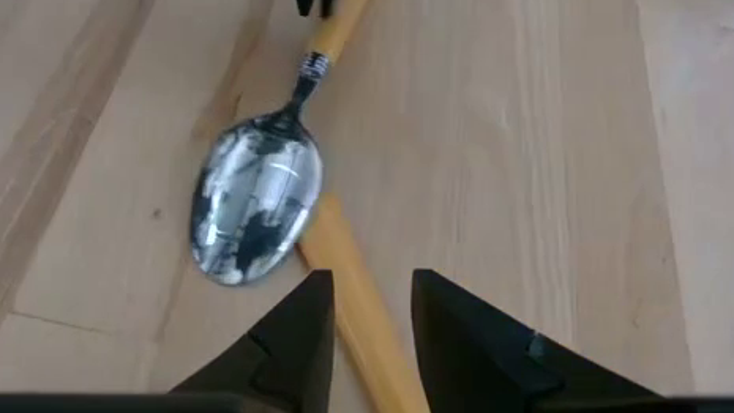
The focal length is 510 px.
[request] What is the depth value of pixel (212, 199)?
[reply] around 16.9 cm
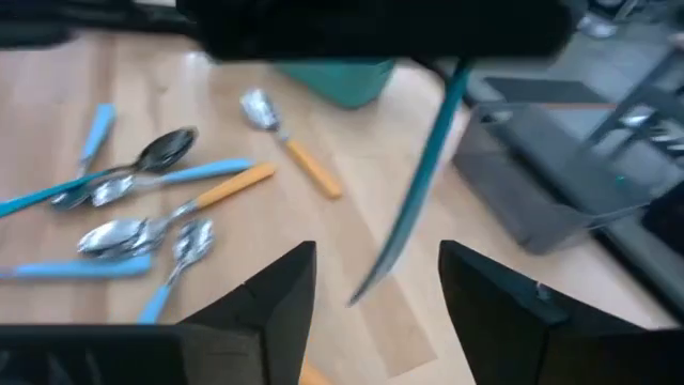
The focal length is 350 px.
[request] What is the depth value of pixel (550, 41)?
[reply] around 6.8 cm
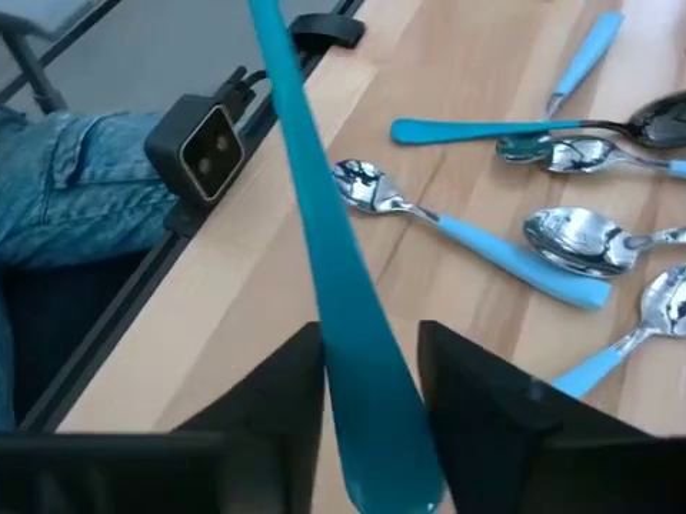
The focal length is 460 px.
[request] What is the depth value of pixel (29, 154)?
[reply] around 59.1 cm
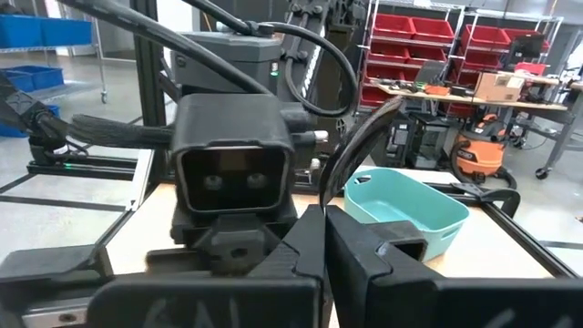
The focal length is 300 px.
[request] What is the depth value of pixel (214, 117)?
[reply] around 13.1 cm
